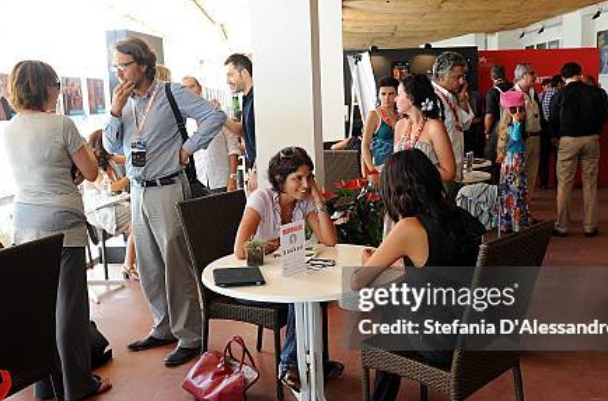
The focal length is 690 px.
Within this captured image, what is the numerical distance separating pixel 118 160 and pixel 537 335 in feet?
10.4

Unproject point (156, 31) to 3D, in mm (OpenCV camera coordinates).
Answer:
(-2471, -2820, 11403)

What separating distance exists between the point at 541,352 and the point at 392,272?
4.97ft

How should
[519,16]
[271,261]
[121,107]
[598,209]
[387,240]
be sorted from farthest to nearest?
[519,16] → [598,209] → [121,107] → [271,261] → [387,240]

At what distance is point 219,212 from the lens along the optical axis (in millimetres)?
3389

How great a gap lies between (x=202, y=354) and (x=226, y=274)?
0.74 meters

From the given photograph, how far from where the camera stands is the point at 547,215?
301 inches

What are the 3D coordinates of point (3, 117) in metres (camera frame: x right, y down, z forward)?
(-1.85, -0.51, 4.13)

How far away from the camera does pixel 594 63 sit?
10944 millimetres

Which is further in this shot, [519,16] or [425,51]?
[519,16]

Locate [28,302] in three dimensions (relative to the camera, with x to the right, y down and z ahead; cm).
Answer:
(-100, 37, 245)

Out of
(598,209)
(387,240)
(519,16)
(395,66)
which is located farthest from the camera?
(519,16)

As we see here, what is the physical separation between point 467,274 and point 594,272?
308cm

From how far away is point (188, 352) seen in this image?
3562mm

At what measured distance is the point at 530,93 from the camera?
7.21 m

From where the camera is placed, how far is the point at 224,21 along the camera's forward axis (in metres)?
12.1

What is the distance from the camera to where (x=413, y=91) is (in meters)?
3.68

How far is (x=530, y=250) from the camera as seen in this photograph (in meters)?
2.35

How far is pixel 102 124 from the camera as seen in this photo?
578 cm

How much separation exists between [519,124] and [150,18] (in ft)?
19.7

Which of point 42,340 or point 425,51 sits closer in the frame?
point 42,340

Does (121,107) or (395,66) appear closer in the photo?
(121,107)

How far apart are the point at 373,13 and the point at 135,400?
10098 millimetres
